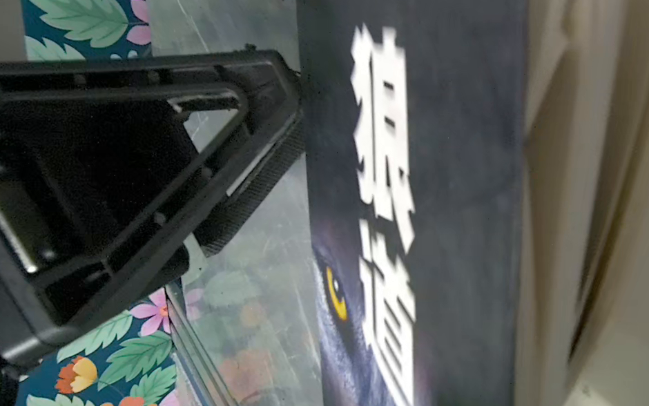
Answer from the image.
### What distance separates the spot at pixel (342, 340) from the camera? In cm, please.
about 19.3 centimetres

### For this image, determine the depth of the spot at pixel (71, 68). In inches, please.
about 5.4 inches

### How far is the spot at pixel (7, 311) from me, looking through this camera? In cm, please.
about 13.5 centimetres

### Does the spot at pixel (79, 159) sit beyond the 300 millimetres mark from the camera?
no

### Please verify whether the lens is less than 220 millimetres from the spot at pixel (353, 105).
yes

